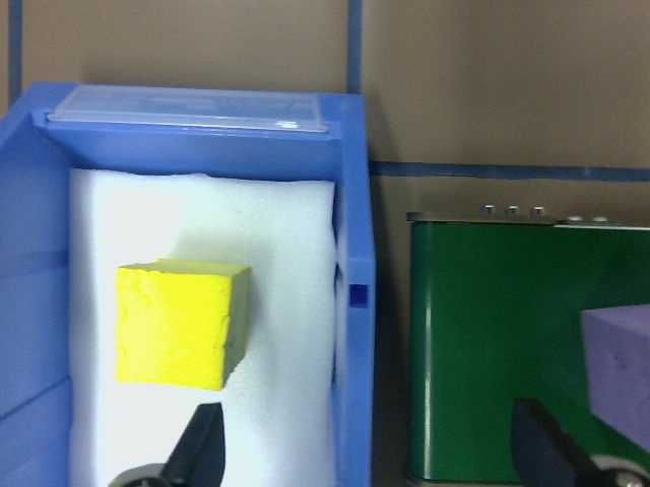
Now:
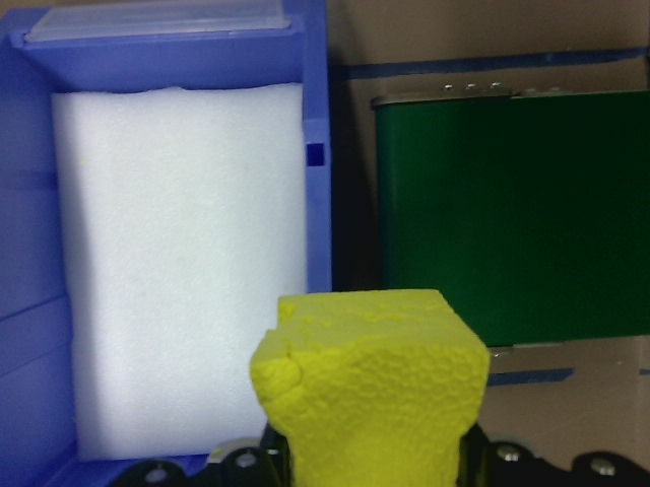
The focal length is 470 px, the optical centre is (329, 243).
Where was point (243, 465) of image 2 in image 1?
on the gripper
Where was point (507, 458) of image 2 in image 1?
on the gripper
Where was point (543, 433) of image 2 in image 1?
out of view
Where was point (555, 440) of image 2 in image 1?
out of view
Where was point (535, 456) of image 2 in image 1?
on the gripper
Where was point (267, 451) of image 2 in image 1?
on the gripper
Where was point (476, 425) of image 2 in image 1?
on the gripper
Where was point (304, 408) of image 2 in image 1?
out of view
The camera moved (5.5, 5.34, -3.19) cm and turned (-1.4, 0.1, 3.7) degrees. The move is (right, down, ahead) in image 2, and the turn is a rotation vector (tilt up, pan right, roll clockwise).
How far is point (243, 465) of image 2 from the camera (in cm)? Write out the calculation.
In image 1: it moves with the camera, so can't triangulate
Estimated depth: about 11.0 cm
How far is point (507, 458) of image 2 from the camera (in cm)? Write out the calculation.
In image 1: it moves with the camera, so can't triangulate
Estimated depth: about 11.1 cm
